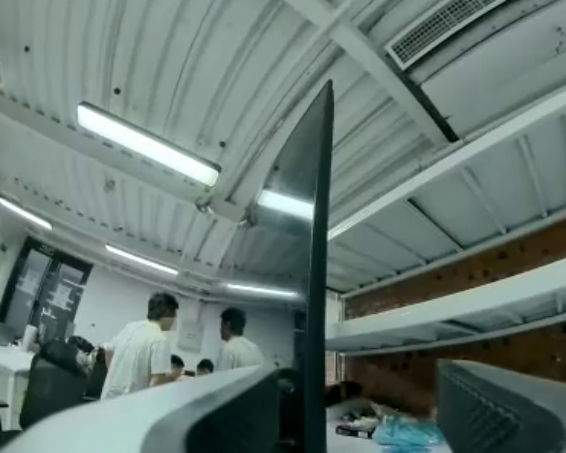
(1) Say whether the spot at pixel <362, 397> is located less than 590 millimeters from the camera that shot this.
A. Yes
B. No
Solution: B
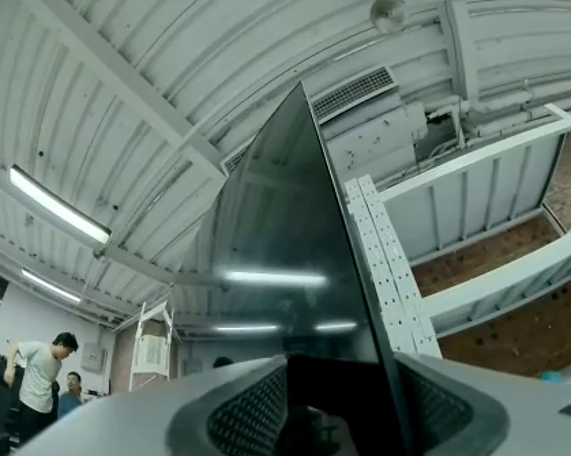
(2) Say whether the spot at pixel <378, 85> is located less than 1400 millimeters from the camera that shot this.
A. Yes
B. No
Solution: A
